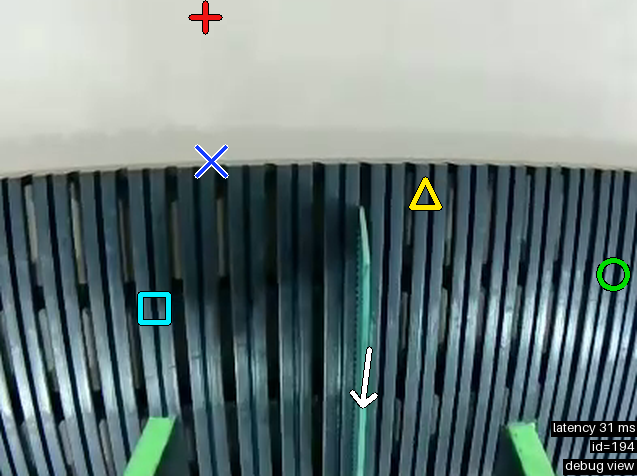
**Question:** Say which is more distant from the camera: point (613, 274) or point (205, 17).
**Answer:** Point (613, 274)

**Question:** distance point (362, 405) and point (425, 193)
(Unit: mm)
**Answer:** 77 mm

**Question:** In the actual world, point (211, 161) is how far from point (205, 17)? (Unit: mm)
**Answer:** 52 mm

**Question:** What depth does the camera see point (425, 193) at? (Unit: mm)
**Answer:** 196 mm

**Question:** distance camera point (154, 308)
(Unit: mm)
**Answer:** 190 mm

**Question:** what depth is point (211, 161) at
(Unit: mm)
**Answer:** 203 mm

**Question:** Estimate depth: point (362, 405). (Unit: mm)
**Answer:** 197 mm

